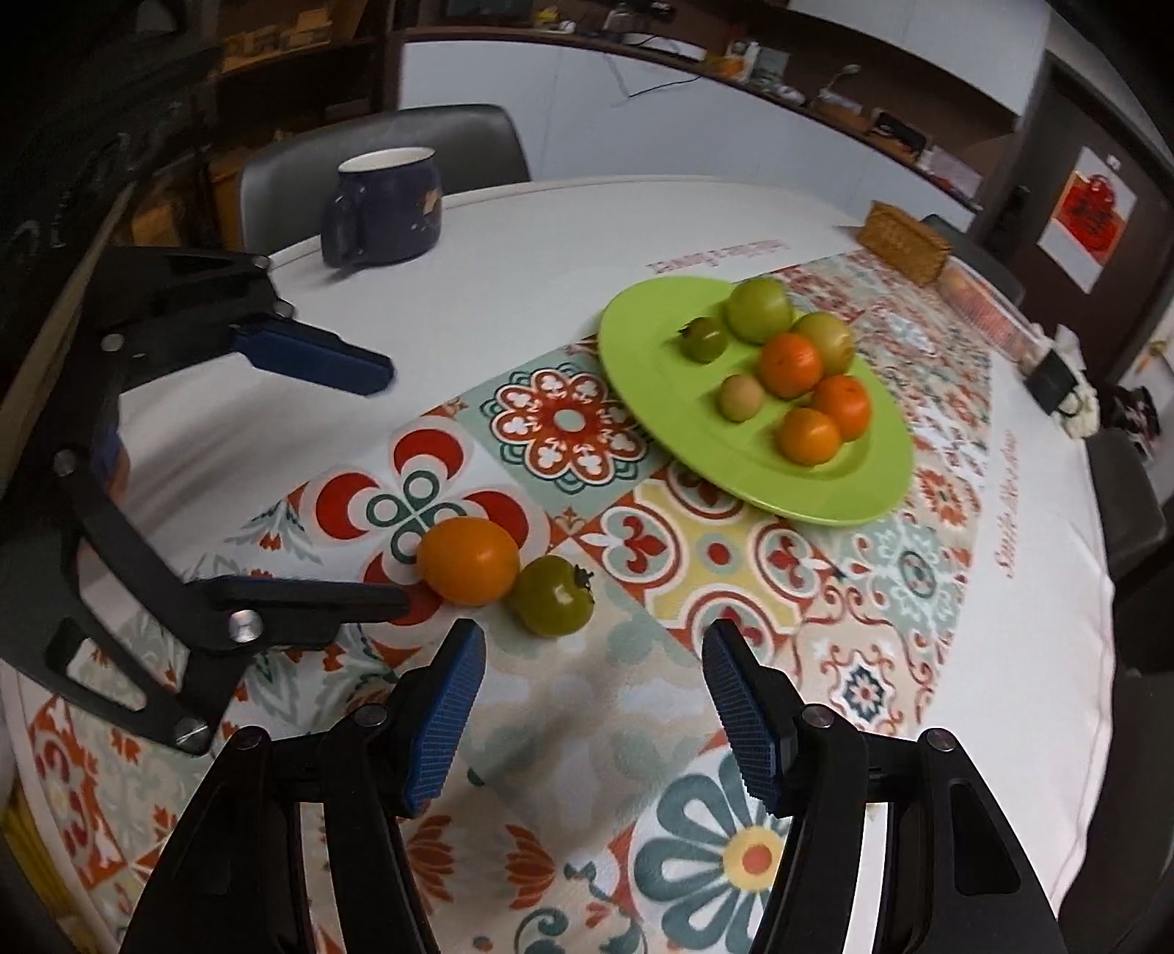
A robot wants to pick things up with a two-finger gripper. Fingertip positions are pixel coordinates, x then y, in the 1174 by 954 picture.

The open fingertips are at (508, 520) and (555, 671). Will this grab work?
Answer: Yes

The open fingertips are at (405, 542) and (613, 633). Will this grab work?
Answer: Yes

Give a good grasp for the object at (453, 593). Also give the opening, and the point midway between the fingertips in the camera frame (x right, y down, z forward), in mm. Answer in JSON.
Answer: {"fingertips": [[402, 567], [607, 601]], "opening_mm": 79, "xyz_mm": [-34, 30, 164]}

